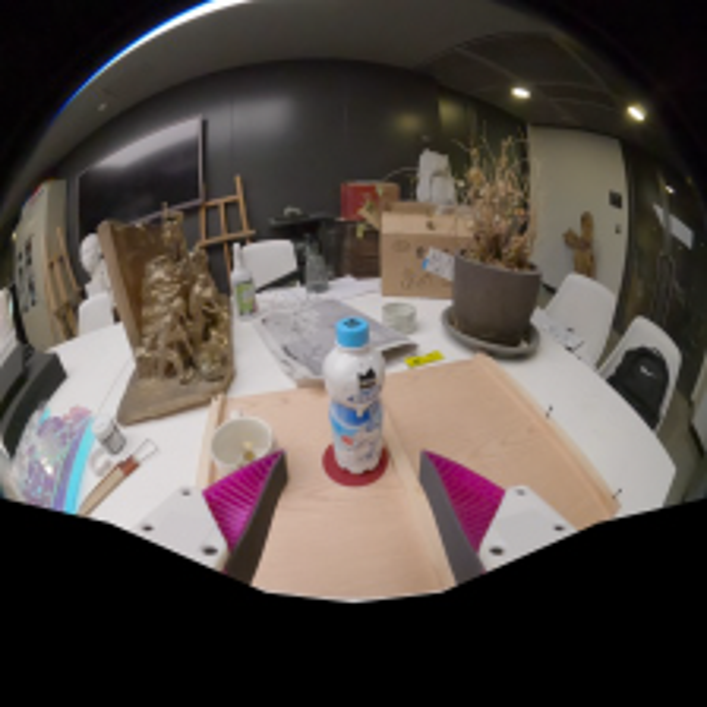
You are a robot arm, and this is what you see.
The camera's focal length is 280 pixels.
Along the camera's viewing axis, the worktop at pixel x=538, y=427 is 385 mm out.
Between the cup at pixel x=244, y=446 and the spot at pixel x=478, y=304, the nearer to the camera turns out to be the cup at pixel x=244, y=446.
distance from the worktop at pixel x=538, y=427 to the cup at pixel x=244, y=446 is roughly 462 mm
